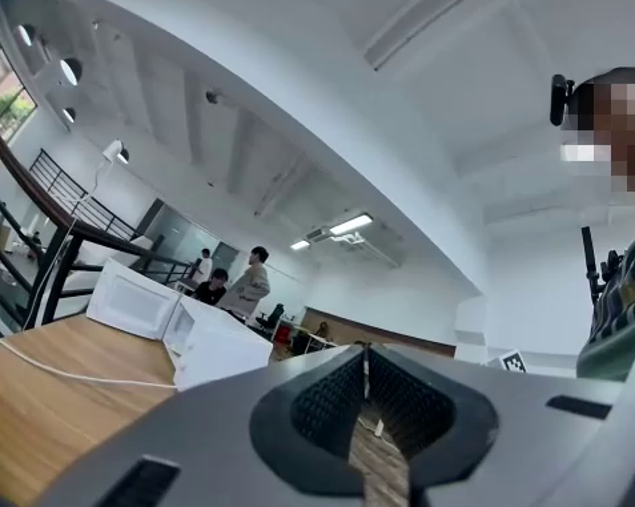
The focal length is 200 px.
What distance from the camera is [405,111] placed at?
5.580ft

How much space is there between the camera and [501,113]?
124.1cm

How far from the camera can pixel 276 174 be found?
14.581ft

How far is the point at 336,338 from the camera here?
4758 millimetres

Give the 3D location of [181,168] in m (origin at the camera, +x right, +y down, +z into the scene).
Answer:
(-4.510, -2.663, 5.915)

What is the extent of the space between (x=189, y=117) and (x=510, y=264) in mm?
6962

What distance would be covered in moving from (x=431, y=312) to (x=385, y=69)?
3.446 metres

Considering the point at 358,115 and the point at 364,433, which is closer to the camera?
the point at 358,115

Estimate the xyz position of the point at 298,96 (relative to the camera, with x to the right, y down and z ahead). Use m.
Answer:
(-0.171, -1.061, 1.178)

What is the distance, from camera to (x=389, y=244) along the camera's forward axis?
13.672 ft

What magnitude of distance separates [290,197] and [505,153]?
14.496 ft

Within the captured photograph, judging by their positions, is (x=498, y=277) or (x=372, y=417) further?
(x=372, y=417)

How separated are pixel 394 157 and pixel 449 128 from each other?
1023 millimetres

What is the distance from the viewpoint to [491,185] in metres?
1.907

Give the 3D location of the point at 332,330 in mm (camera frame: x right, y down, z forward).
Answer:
(333, 1996, 5054)

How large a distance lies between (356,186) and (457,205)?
4.663 ft

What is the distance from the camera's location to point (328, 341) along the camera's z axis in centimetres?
491.2

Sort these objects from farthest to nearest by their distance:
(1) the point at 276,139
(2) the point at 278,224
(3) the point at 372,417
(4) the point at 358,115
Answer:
(2) the point at 278,224, (1) the point at 276,139, (3) the point at 372,417, (4) the point at 358,115

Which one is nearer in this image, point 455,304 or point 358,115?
point 358,115

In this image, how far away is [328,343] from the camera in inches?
171.71

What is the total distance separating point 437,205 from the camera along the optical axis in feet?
5.709

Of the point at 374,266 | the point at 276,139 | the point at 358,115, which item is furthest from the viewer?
the point at 374,266

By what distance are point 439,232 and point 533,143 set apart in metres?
1.482
